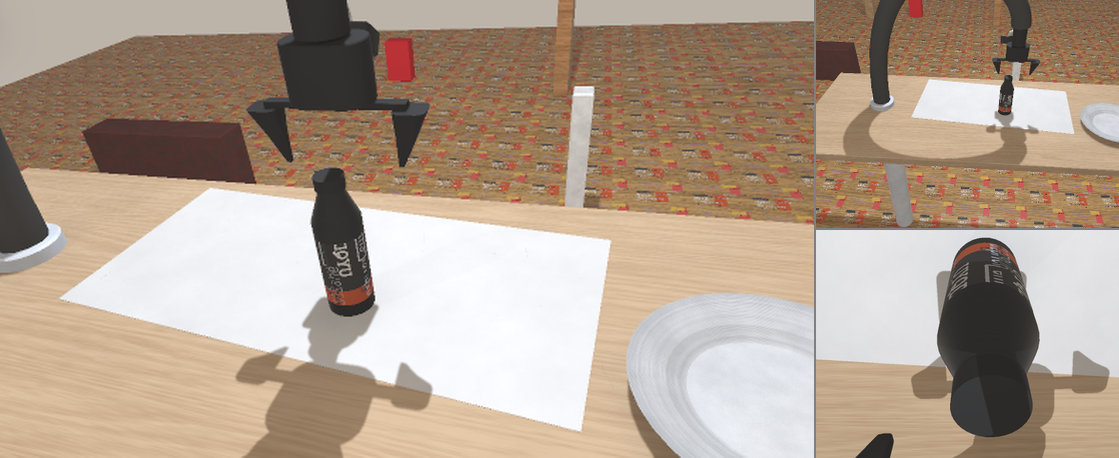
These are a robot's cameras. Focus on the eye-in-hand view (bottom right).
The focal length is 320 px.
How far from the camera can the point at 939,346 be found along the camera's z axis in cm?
15.2

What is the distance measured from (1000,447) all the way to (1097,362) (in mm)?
141

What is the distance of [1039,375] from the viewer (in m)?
0.296

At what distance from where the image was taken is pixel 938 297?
0.258m

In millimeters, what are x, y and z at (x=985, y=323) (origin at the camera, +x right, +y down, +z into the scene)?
(7, -9, 132)

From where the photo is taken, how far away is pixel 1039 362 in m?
0.288

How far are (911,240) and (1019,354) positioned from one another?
5.77 inches

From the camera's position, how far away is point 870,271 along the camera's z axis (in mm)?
249

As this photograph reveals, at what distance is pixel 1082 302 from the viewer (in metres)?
0.256

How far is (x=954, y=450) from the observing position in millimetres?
352

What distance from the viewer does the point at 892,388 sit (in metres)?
0.308

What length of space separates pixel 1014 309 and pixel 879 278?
0.147 metres

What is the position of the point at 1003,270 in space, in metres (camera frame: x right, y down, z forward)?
(0.020, -0.040, 0.174)

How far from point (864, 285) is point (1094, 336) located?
0.639ft

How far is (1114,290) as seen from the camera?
0.820ft

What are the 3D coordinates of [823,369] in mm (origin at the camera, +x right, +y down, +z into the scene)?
(-133, 24, 299)
